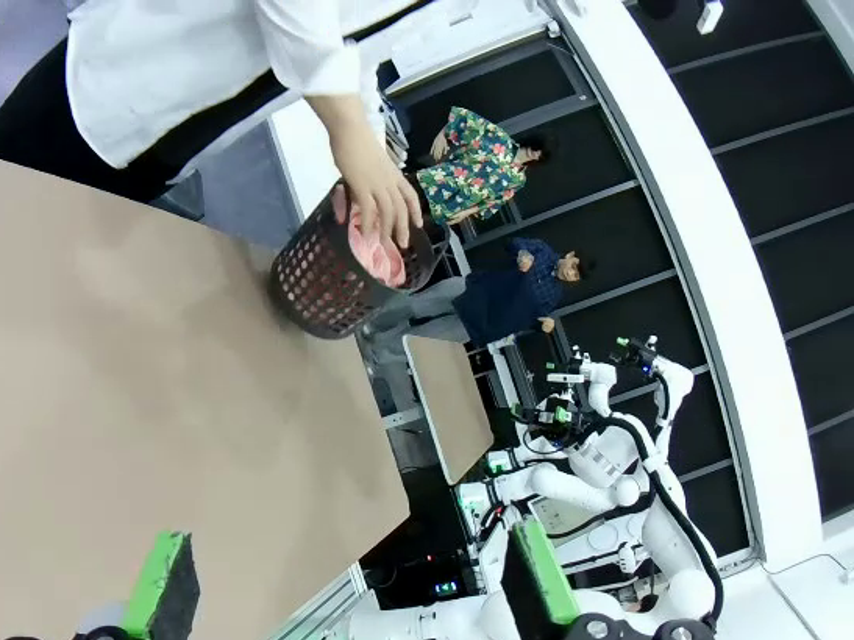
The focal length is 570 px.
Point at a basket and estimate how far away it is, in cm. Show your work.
Location: (325, 292)
Opposite edges: (299, 230), (389, 300)
Span in pixels = √((389 − 299)² + (300 − 230)²) = 114 px
Physical span ≈ 18.5 cm
Depth = focal length × physical span / span in pixels = 570 × 18.5 / 114 = 92.5 cm
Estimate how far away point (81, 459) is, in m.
0.504
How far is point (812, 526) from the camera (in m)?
3.630
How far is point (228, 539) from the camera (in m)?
0.669
